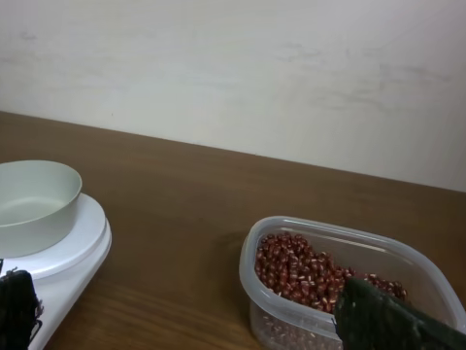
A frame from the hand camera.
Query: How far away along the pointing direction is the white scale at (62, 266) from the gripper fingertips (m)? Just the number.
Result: 0.155
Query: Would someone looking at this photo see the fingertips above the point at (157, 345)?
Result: yes
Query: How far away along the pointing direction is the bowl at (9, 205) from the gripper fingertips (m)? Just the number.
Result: 0.228
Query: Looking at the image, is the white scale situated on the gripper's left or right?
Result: left
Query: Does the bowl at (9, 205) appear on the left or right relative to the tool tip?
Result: left
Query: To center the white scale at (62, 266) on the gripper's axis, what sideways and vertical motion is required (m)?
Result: left 0.119 and down 0.126
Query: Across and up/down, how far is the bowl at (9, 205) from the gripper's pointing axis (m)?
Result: left 0.203 and down 0.105
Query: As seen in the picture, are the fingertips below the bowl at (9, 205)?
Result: yes
